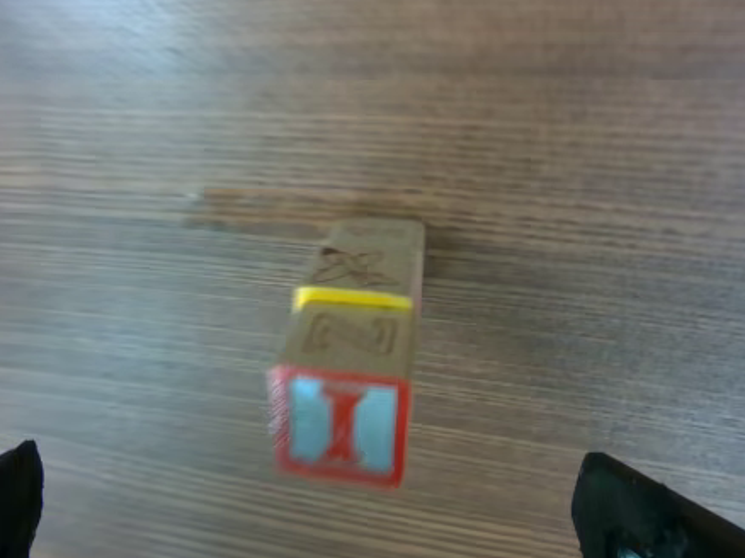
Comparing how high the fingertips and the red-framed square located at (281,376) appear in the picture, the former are lower.
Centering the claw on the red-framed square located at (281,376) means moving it 0.2in to the left and 0.0in up.
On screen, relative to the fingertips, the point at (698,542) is lower.
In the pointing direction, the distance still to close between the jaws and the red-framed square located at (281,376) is 1.1in.
